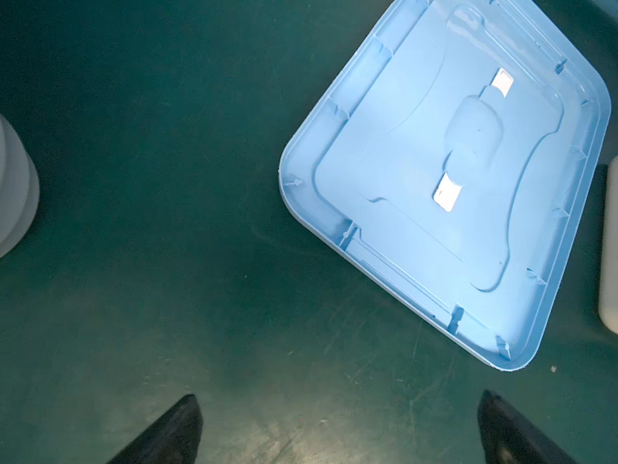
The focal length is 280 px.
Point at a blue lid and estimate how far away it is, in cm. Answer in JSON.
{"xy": [438, 163], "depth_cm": 23.3}
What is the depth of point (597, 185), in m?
0.30
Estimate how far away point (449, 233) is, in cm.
22.5
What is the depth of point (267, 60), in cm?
20.7
